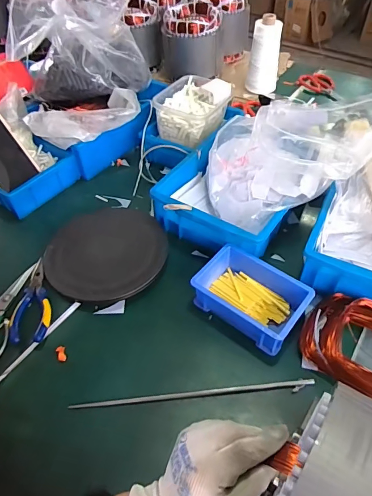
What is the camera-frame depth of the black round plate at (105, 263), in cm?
61.5
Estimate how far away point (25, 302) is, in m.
0.551
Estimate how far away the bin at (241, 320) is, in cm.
53.8
